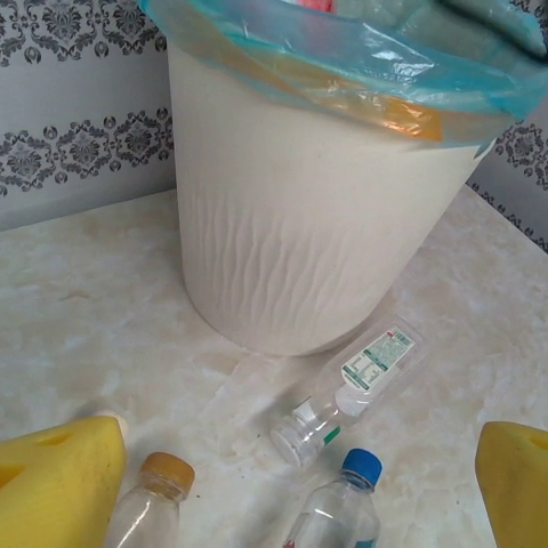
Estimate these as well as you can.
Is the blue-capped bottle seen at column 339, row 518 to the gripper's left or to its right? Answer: right
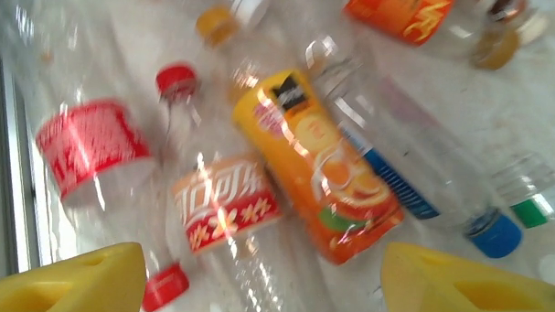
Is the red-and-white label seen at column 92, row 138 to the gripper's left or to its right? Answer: left
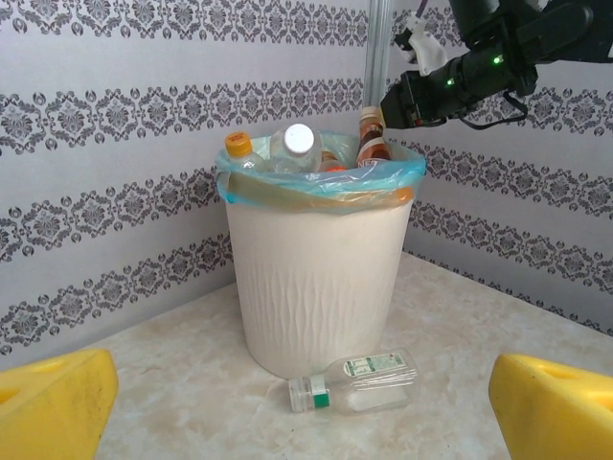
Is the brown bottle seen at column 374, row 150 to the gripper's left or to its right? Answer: right
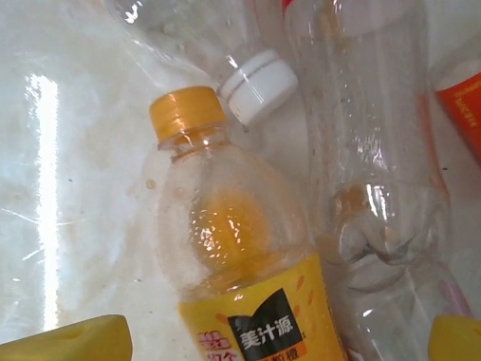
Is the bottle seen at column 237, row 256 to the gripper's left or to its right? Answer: left
